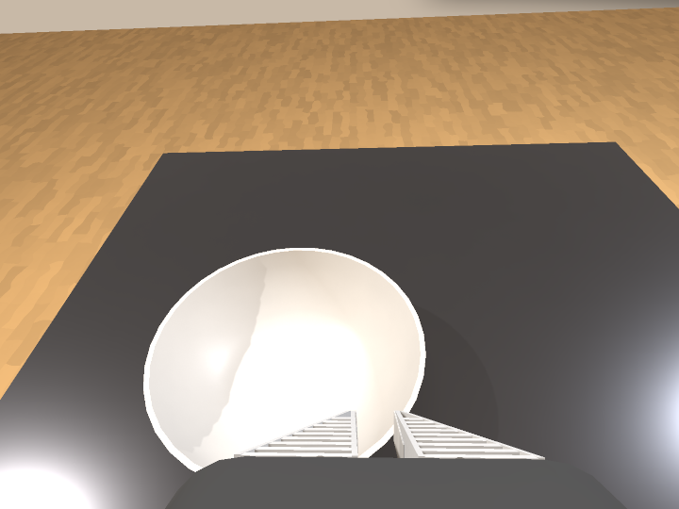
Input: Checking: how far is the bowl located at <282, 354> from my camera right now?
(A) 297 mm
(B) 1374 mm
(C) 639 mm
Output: A
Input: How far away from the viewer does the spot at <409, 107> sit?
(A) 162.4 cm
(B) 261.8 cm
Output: B
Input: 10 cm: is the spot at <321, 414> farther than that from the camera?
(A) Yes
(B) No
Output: A
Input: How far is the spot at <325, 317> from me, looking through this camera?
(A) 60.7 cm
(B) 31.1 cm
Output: B
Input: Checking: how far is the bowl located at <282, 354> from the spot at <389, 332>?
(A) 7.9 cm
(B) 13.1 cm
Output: A
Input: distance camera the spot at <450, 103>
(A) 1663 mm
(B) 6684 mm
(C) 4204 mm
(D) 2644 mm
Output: D
